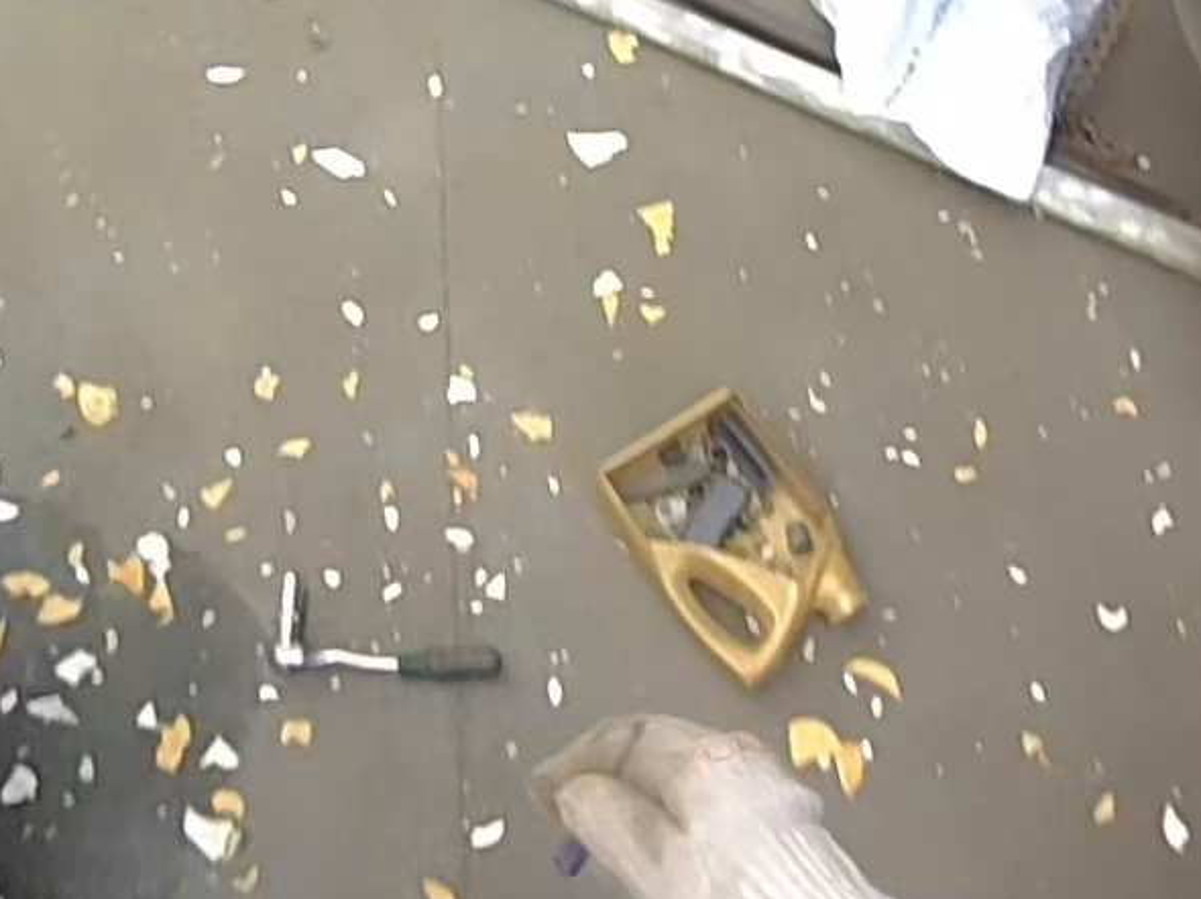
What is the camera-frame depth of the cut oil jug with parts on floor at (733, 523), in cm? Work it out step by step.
Edge pixels: (680, 414), (840, 627)
Physical size across the line of sight ~ 30.5 cm
Size in pixels = sqrt((840 - 680)**2 + (627 - 414)**2) = 266 px
Focal length ~ 1250 px
Distance = focal length * physical size / size in pixels = 1250 * 30.5 / 266 = 143.3 cm
